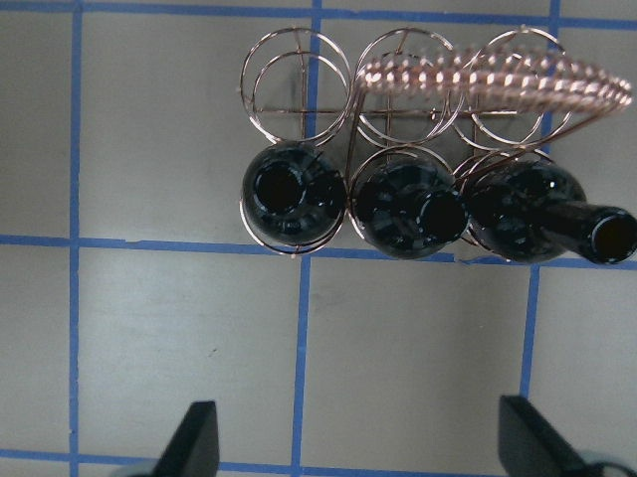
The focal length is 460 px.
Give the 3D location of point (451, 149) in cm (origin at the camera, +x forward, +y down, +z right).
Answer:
(46.4, -8.7, 12.8)

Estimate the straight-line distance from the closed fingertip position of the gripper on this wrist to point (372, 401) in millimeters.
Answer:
352

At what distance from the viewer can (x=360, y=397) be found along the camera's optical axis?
1.605 ft

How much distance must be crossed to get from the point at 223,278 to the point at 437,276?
22.3cm

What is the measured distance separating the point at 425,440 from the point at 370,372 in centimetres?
9.6

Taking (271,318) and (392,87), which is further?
(271,318)

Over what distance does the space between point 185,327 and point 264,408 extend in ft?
0.398

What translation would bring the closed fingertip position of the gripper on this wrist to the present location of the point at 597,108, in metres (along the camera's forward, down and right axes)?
(0.003, -0.105, 0.086)

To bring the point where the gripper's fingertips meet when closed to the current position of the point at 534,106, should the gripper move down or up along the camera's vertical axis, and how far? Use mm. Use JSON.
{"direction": "up", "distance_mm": 105}

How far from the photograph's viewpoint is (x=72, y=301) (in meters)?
0.487

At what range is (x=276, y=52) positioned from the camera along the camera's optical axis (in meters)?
0.460

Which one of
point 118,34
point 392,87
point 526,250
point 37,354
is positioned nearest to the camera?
point 392,87

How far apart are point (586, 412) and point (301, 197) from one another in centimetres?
43.8

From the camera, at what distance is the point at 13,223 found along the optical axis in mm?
482

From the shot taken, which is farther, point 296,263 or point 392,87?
point 296,263

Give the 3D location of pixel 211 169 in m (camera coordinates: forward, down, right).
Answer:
(0.472, -0.068, -0.116)

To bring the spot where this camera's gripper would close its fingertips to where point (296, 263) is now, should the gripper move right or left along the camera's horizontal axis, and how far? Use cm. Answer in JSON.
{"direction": "left", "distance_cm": 4.0}

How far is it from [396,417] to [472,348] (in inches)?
4.31

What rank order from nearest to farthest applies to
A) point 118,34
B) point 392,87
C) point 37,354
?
point 392,87, point 118,34, point 37,354

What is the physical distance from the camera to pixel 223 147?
47.0cm

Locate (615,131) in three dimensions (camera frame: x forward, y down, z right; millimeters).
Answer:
(460, -104, 292)

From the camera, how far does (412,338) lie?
48.2cm

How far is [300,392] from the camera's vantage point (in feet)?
1.608

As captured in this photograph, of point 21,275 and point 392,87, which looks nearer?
point 392,87

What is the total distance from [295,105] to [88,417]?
1.319 feet

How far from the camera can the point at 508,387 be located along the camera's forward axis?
48.5 cm

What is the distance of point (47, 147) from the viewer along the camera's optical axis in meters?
0.474
